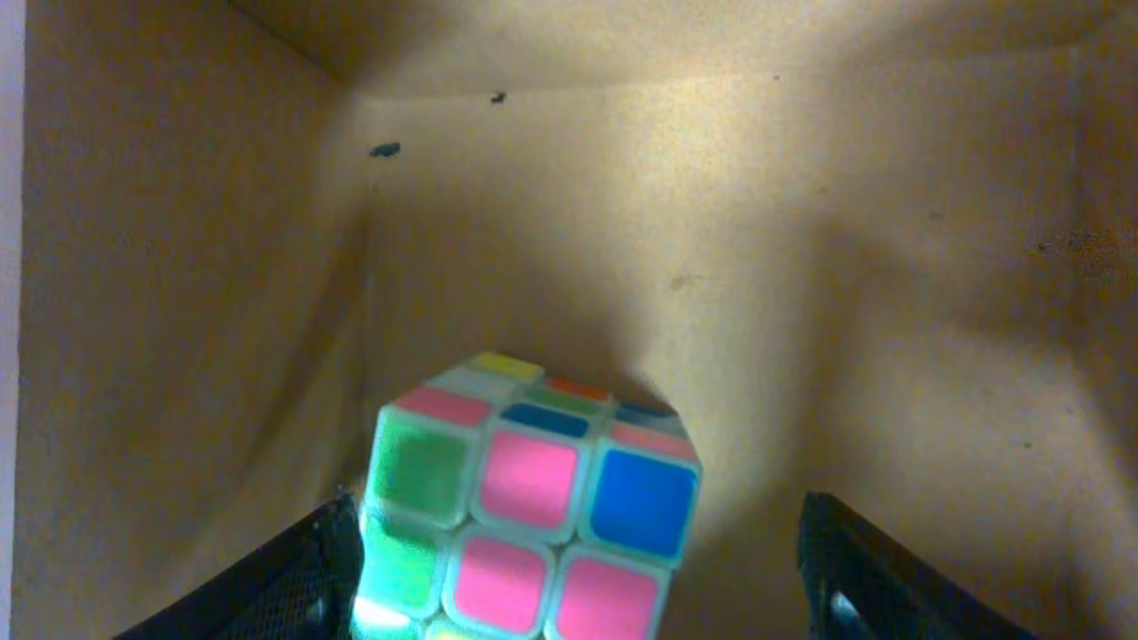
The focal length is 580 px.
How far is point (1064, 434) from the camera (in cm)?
13.3
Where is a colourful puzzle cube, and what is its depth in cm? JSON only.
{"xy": [523, 464], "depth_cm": 9.8}
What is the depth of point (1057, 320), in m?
0.134
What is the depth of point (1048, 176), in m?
0.135
